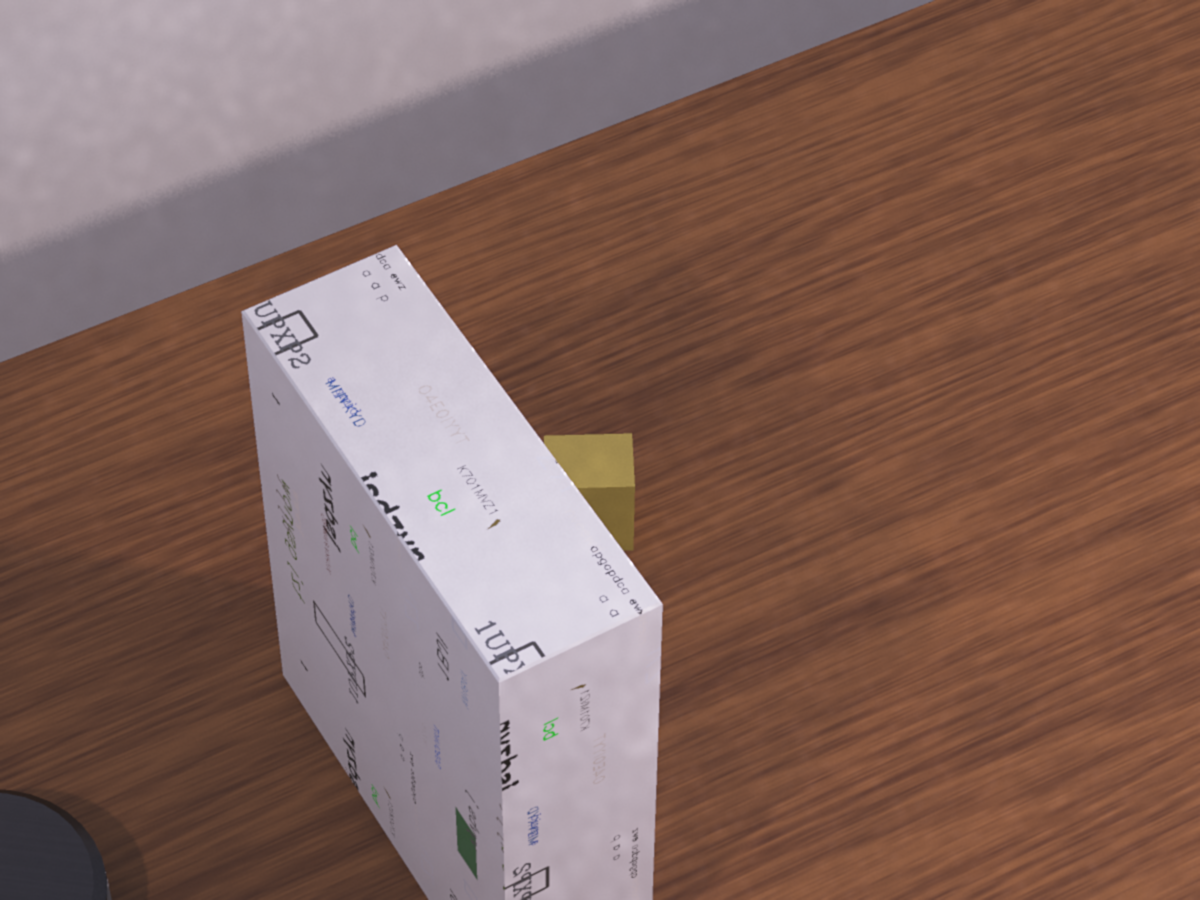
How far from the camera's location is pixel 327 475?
3.543ft

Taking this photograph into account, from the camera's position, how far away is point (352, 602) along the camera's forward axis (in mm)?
1117

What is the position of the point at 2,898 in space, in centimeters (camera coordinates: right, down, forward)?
(-19.8, 14.9, 115.0)

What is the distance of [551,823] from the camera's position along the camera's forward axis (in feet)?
3.54

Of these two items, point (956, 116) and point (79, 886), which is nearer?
point (79, 886)

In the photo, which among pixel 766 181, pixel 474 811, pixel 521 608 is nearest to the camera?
pixel 521 608

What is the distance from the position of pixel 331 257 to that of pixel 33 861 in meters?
0.31

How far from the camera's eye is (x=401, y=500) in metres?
1.04

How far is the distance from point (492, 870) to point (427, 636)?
91 mm

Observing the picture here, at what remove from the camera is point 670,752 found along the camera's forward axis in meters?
1.23

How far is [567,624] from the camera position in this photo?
1016 mm

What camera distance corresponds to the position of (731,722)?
1.24 metres

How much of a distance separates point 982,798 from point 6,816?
33.8 cm

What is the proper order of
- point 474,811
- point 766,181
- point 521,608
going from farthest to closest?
point 766,181, point 474,811, point 521,608

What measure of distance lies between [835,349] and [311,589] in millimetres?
278

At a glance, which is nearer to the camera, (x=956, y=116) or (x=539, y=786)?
(x=539, y=786)

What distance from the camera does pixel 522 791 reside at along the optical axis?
105.6 cm

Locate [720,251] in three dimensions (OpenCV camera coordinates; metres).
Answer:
(0.048, -0.079, 1.377)

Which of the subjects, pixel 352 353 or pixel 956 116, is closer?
pixel 352 353

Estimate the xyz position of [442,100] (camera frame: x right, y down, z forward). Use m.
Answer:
(-0.074, -0.163, 1.623)

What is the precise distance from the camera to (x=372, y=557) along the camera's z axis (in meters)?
1.07

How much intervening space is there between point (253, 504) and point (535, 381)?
121 mm

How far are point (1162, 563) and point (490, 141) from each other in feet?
1.63
